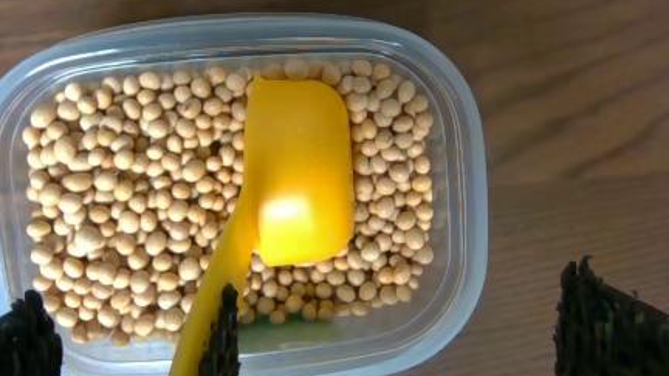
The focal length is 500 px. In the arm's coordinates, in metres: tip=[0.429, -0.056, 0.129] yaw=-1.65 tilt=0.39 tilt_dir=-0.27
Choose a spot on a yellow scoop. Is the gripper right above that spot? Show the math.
Yellow scoop: pixel (291, 215)
Going straight down, the gripper lands at: (278, 256)
Error right in the picture ≈ 0.004 m
Error up in the picture ≈ 0.013 m
Picture right, in the arm's axes = (cos(yaw), sin(yaw)) = (cos(-1.65), sin(-1.65)) = (-0.079, -0.997)
Picture up, in the arm's axes = (-sin(yaw), cos(yaw)) = (0.997, -0.079)
Move = error right × picture right + error up × picture up = 0.004 × (-0.079, -0.997) + 0.013 × (0.997, -0.079) = (0.013, -0.005) m
Target = tip + move = (0.429, -0.056) + (0.013, -0.005) = (0.442, -0.061) m
Distance to move = √(0.013² + (-0.005)²) = 0.014 m
Lined up (within 0.02 m)? 0.014 < 0.02, so yes
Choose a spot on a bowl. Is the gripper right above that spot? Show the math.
Bowl: pixel (302, 355)
Going straight down, the gripper lands at: (278, 256)
Error right in the picture ≈ 0.009 m
Error up in the picture ≈ -0.035 m
Picture right, in the arm's axes = (cos(yaw), sin(yaw)) = (cos(-1.65), sin(-1.65)) = (-0.079, -0.997)
Picture up, in the arm's axes = (-sin(yaw), cos(yaw)) = (0.997, -0.079)
Move = error right × picture right + error up × picture up = 0.009 × (-0.079, -0.997) + (-0.035) × (0.997, -0.079) = (-0.036, -0.006) m
Target = tip + move = (0.429, -0.056) + (-0.036, -0.006) = (0.393, -0.062) m
Distance to move = √((-0.036)² + (-0.006)²) = 0.036 m
Lined up (within 0.02 m)? 0.036 ≥ 0.02, so no
